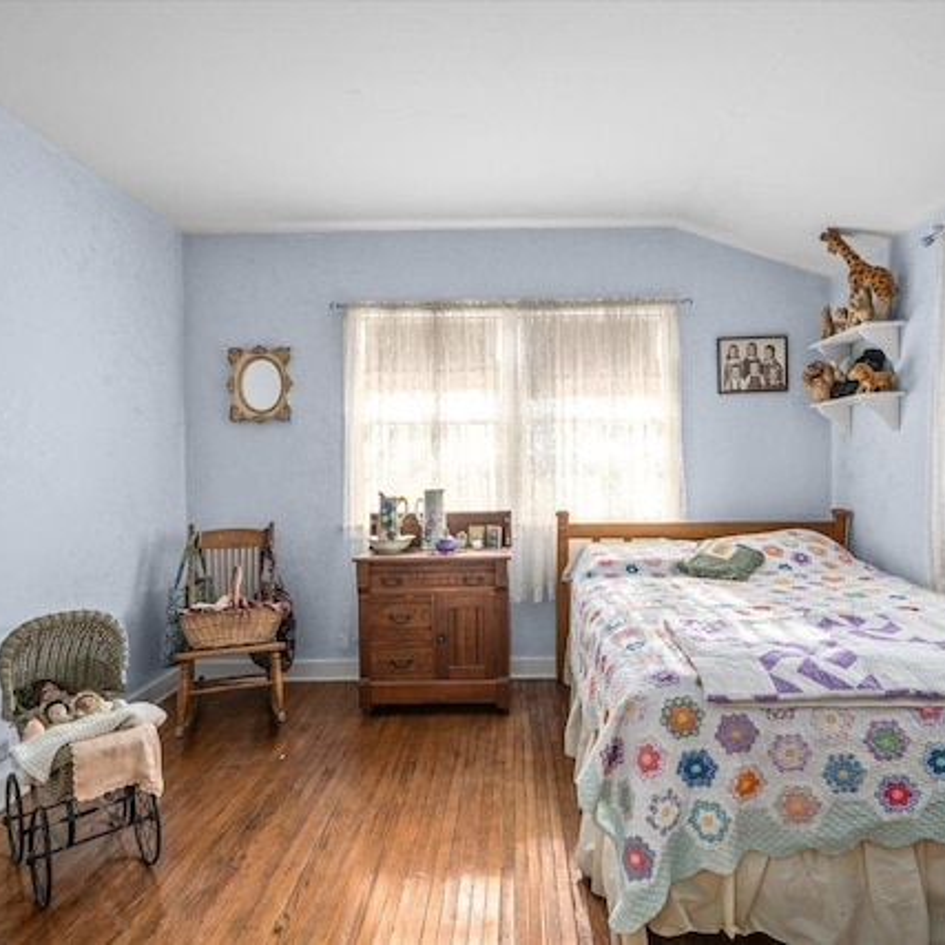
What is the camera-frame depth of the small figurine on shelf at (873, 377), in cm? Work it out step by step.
Edges: (849, 375), (893, 375)
True span across the view ≈ 21.3 cm
Span in the image = 893 - 849 = 44 px
Focal length ≈ 720 px
Distance from the camera = focal length · true span / span in the image = 720 · 21.3 / 44 = 348.5 cm
